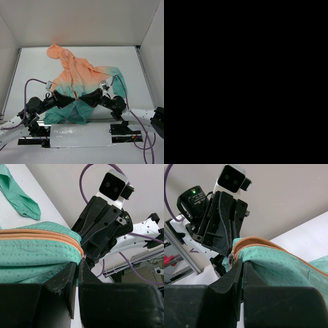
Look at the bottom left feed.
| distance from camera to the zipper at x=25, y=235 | 145 mm |
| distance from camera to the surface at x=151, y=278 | 3076 mm |
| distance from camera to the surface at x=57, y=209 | 799 mm |
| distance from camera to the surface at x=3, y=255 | 131 mm |
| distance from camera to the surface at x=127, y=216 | 318 mm |
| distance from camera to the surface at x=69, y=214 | 803 mm |
